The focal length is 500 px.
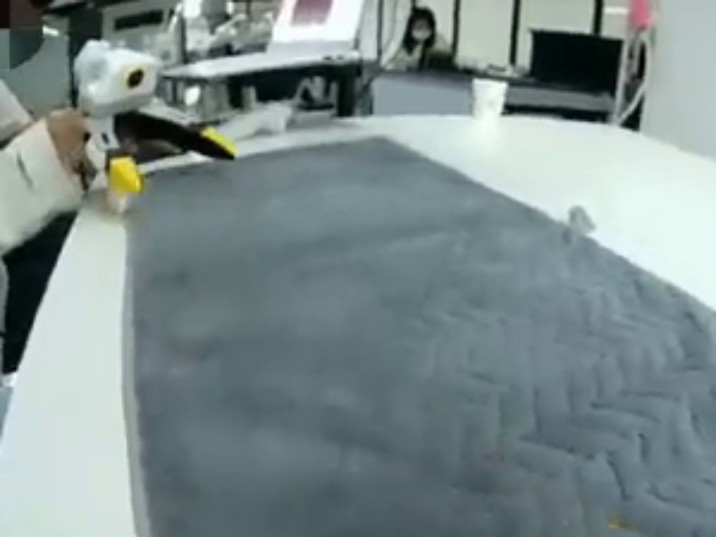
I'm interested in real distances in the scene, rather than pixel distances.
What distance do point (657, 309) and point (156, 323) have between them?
0.29 m

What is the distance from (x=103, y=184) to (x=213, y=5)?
6739mm

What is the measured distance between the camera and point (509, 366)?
0.722 feet

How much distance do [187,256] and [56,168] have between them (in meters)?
0.31

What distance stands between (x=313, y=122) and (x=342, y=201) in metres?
0.52

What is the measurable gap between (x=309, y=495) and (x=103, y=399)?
0.12 meters

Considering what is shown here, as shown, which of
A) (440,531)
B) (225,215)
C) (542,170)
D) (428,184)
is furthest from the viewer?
(542,170)

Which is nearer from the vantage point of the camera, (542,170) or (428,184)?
(428,184)

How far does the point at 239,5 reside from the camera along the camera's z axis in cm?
610.8

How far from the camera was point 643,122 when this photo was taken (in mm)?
2525

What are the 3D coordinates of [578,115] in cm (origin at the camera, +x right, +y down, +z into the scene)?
(124.1, -93.3, 265.6)

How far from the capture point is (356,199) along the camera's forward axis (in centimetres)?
45.1

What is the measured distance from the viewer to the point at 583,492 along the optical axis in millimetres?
150

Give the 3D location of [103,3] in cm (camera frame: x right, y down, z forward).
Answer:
(-340.3, -375.1, 557.4)

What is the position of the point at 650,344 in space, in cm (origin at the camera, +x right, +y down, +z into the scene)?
(15.5, 3.5, 23.6)

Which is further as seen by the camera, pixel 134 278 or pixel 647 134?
pixel 647 134

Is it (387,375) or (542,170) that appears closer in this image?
(387,375)

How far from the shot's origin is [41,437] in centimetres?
18.6

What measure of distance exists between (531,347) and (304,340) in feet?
0.36

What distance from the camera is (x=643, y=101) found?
97.84 inches

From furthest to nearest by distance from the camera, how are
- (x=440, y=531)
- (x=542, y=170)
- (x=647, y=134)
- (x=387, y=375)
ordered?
(x=647, y=134), (x=542, y=170), (x=387, y=375), (x=440, y=531)

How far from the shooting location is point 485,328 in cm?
25.0

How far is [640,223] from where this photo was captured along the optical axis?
1.426ft
